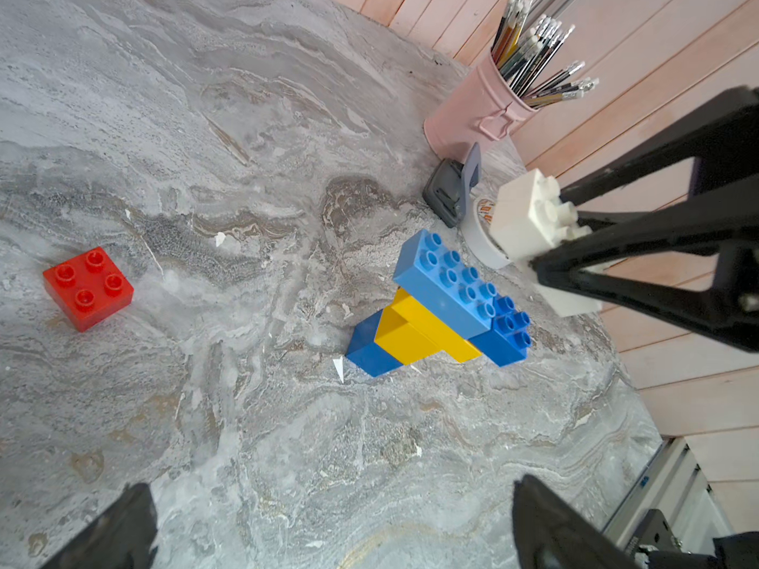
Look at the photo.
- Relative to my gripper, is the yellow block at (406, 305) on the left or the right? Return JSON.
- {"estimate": "right"}
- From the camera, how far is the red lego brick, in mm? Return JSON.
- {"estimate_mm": 199}
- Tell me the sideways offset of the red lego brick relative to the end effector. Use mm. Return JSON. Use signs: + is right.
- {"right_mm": -134}
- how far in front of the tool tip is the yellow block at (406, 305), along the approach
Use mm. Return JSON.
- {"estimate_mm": 133}
